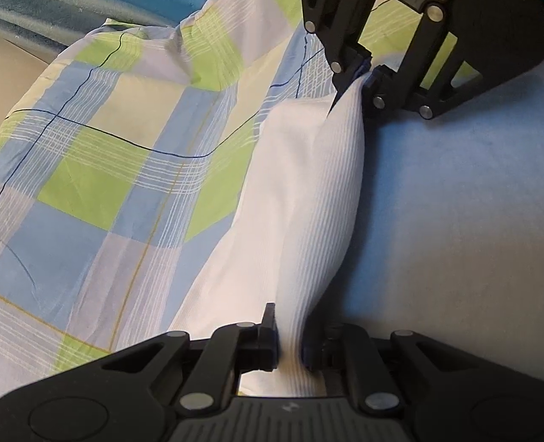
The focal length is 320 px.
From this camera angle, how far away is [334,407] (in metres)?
0.057

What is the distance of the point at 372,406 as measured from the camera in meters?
0.055

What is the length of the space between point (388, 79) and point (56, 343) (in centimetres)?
47.5

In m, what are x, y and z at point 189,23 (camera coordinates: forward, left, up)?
(0.579, 0.184, 0.428)

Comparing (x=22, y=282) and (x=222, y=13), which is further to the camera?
(x=222, y=13)

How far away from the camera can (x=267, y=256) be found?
0.615ft

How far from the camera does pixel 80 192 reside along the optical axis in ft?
1.511

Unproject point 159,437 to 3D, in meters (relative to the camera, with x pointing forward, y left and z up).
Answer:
(0.046, 0.022, -0.039)

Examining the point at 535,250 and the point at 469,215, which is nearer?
the point at 535,250

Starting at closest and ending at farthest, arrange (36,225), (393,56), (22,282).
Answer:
(393,56) < (22,282) < (36,225)

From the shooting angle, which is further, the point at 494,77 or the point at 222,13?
the point at 222,13

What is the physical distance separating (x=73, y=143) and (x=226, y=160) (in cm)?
31.2

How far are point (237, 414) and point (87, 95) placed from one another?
2.206 feet

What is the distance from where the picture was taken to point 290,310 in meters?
0.114

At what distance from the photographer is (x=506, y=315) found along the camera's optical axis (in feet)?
0.290

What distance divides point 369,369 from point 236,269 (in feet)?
0.477

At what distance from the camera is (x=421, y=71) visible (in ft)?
0.414

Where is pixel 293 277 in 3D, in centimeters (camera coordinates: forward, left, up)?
(12.2, -0.8, -2.2)

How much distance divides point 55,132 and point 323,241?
0.582m

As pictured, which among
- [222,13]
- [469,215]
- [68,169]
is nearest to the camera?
[469,215]

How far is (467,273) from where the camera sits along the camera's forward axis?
0.356ft

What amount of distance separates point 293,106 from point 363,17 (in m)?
0.116

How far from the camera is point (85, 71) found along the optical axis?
54.9 centimetres
